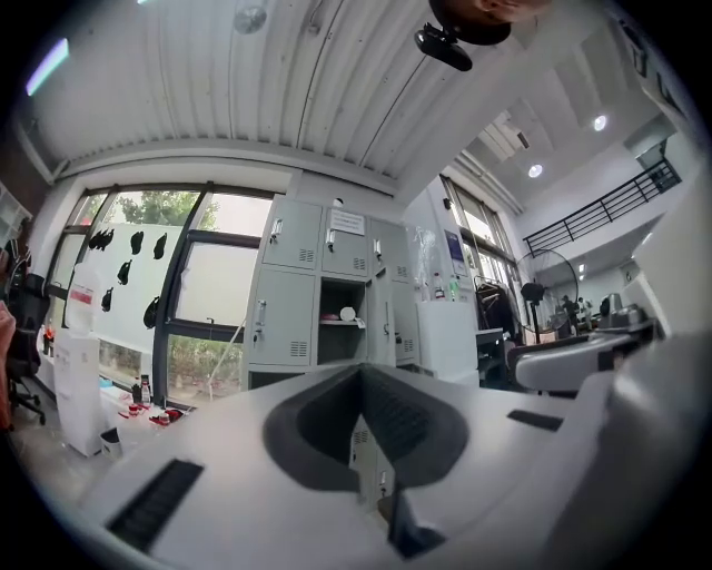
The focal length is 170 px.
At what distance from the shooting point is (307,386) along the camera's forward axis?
7.2 cm

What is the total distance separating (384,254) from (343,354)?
72.5 cm

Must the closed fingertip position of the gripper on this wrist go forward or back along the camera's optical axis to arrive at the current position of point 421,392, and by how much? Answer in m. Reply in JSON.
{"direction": "back", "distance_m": 0.048}

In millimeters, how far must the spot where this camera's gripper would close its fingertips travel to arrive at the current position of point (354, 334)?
951

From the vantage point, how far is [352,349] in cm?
103.2

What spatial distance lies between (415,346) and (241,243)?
5.393 ft

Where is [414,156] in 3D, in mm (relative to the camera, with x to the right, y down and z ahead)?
(642, -1401, 1585)

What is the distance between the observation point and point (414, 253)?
122.8 centimetres

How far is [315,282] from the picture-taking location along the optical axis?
2.639ft

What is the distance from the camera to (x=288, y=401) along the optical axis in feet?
0.185

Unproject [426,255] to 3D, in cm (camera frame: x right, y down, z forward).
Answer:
(55.3, -20.6, 127.8)

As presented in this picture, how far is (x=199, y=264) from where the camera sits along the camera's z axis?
3.893ft

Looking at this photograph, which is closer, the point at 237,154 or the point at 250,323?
the point at 250,323

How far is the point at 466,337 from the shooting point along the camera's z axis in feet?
3.387

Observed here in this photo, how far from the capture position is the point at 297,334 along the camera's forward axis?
0.698 meters

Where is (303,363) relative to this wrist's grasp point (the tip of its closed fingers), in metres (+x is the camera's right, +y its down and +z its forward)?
(-0.240, 0.301, 0.557)

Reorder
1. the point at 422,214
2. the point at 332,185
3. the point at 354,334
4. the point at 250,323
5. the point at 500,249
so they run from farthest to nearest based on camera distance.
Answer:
the point at 500,249 > the point at 422,214 > the point at 332,185 > the point at 354,334 > the point at 250,323

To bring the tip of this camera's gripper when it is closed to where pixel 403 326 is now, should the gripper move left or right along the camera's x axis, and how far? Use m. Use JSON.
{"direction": "right", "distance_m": 0.252}

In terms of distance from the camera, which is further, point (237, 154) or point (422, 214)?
point (422, 214)

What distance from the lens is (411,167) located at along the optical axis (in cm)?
166.5

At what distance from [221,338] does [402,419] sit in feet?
5.052

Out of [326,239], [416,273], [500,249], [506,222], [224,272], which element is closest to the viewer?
[326,239]

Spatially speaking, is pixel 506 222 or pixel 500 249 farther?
pixel 506 222

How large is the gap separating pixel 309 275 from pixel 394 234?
2.126ft

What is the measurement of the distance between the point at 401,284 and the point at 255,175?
5.860ft

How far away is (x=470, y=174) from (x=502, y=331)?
4.408 metres

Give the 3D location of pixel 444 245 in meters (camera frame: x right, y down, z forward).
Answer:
(1.167, -0.480, 2.085)
